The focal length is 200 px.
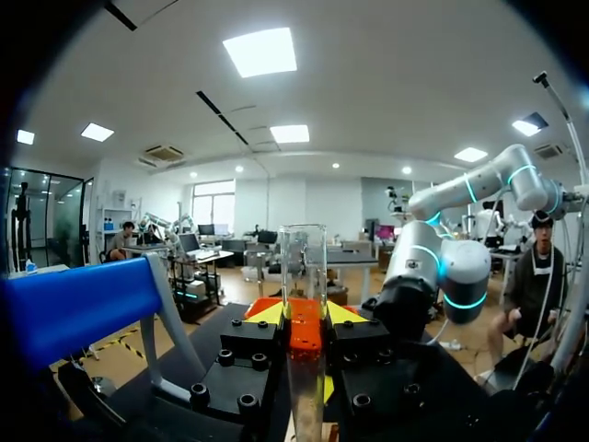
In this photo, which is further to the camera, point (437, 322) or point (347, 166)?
point (347, 166)

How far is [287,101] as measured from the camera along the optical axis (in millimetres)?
2084

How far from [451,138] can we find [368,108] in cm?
173.3

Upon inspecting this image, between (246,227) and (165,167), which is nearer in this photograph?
(165,167)

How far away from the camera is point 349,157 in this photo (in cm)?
385.2

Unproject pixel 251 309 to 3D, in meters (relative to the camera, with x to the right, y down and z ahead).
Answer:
(-0.141, 0.213, 0.483)

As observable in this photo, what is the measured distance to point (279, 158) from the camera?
13.189ft

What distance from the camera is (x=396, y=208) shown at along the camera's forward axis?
220.5cm

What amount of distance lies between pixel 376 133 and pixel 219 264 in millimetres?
4674

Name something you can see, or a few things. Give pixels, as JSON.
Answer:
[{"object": "tube", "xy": [304, 267]}]

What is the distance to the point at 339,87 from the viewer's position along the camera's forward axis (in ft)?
5.822

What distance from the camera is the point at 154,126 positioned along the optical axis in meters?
2.029

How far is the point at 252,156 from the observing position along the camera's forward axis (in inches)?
148.08

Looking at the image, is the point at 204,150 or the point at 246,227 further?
the point at 246,227

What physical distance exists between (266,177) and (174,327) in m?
5.422

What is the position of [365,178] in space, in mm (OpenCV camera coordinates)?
(1744, -1480, 5216)

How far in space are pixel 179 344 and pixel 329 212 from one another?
516.8 cm

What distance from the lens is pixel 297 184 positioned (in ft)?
17.259
